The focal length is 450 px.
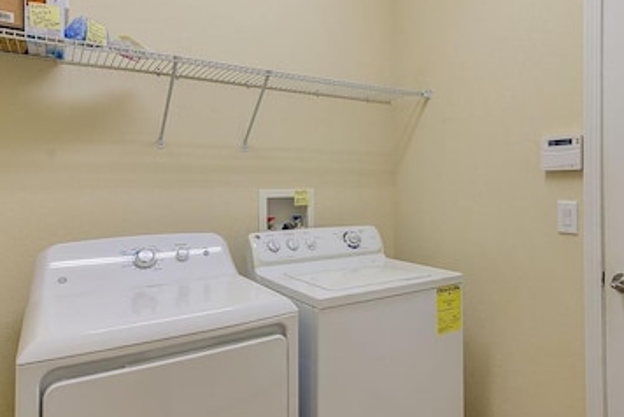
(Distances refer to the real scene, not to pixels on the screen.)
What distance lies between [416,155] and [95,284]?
156cm

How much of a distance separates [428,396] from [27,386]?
1.27m

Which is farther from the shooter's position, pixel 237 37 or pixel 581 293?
pixel 237 37

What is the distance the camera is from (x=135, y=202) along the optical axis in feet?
6.12

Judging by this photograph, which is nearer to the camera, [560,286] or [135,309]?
[135,309]

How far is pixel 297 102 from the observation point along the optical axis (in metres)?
2.17

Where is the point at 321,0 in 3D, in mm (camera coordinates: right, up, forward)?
(63, 1058, 2210)

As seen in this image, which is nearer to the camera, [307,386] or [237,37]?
[307,386]

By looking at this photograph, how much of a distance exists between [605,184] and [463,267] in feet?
2.53

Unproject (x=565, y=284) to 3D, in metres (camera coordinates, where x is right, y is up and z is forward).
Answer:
(0.96, -0.29, 1.60)

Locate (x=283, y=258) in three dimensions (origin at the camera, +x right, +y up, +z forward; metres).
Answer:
(-0.11, -0.20, 1.92)

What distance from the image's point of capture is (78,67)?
68.4 inches

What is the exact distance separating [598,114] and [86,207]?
1.89m

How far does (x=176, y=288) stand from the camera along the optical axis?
1596 millimetres

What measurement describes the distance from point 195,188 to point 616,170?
5.33 ft

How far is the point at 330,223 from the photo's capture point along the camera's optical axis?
7.47 ft

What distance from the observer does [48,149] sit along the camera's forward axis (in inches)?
67.5

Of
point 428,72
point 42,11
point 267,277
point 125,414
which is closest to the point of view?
point 125,414

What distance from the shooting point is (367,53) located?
2.36m

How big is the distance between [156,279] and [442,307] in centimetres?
105

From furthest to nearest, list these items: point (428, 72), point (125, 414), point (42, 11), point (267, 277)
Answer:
point (428, 72), point (267, 277), point (42, 11), point (125, 414)

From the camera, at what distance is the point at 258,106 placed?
196cm

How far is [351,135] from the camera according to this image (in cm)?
233
